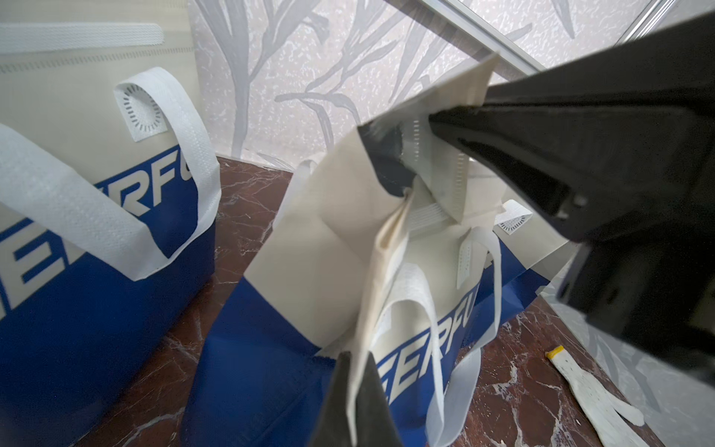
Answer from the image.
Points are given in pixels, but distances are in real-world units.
Question: The point at [637, 46] to the point at [586, 84], how far?
Answer: My estimate is 0.5 in.

Question: For the log: distance between the point at [184, 363] and the point at [381, 246]?
Answer: Looks like 11.0 in.

Question: From the point at [286, 84], how far is the point at [116, 168]?
Answer: About 16.5 in apart.

Question: Guess how far the point at [184, 363] is from the lens.
Answer: It's about 9.9 in away.

